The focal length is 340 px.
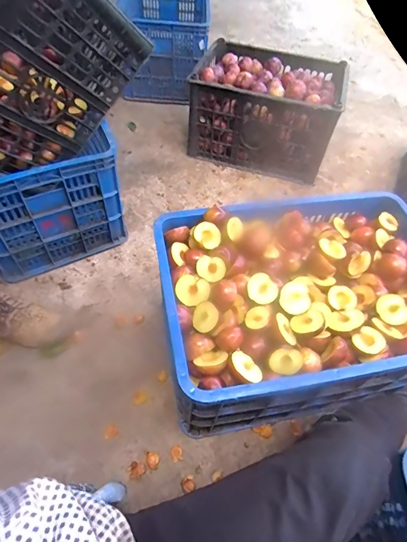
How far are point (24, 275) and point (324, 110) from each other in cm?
98.5

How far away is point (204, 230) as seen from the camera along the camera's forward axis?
65.0cm

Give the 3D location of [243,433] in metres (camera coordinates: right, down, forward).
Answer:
(0.086, 0.349, 0.723)

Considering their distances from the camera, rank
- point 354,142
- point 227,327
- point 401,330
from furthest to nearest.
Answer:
1. point 354,142
2. point 401,330
3. point 227,327

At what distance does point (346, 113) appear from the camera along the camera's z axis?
1.535 m

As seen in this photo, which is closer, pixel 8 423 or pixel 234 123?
pixel 8 423

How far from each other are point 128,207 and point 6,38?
1.878ft

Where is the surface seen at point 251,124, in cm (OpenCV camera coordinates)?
(15.9, -49.0, 112.2)

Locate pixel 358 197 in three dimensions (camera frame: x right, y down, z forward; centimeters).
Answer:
(32.5, -15.4, 70.7)

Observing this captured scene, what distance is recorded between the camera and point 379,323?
1.945 feet

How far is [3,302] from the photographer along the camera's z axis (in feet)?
2.506

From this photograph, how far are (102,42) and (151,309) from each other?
624mm

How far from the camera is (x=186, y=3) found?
155.4cm

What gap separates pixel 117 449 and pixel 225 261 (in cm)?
46.3

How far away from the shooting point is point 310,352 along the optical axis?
20.84 inches

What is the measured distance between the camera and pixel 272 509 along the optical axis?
0.372m

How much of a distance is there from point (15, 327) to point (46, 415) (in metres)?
0.210

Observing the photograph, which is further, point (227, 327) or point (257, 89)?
point (257, 89)

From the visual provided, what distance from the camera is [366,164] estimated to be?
1.300 metres

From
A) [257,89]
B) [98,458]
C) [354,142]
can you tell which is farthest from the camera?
[354,142]

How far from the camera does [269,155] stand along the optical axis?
1.187 meters

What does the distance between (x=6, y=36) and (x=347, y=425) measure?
2.706 feet

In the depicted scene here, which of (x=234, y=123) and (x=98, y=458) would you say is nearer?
(x=98, y=458)
